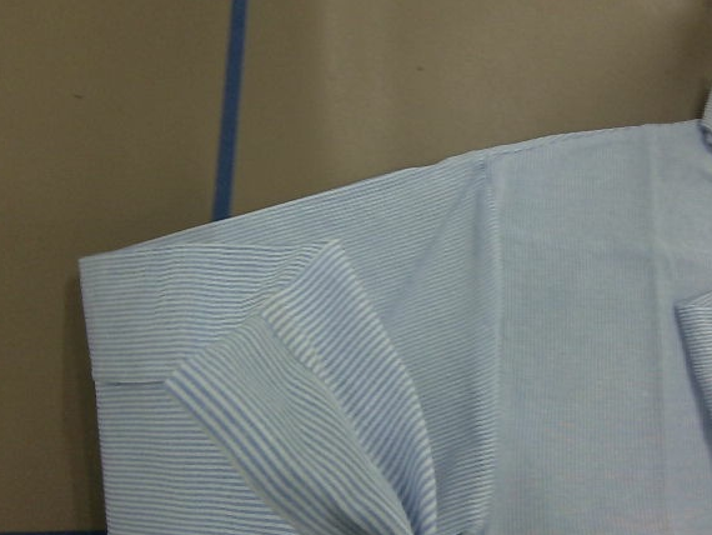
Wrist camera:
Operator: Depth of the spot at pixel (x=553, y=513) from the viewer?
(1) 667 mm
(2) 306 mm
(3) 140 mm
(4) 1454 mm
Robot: 2
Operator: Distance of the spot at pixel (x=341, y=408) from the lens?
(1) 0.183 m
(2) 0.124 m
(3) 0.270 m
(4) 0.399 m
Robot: 1
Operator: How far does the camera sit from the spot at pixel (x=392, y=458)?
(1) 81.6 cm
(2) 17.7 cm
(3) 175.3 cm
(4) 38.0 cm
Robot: 2
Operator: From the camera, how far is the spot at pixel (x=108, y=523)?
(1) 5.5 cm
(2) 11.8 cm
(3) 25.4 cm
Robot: 3
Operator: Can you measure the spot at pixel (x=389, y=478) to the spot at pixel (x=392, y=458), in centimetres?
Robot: 0.7 cm
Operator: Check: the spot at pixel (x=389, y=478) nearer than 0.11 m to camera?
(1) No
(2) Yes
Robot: 1
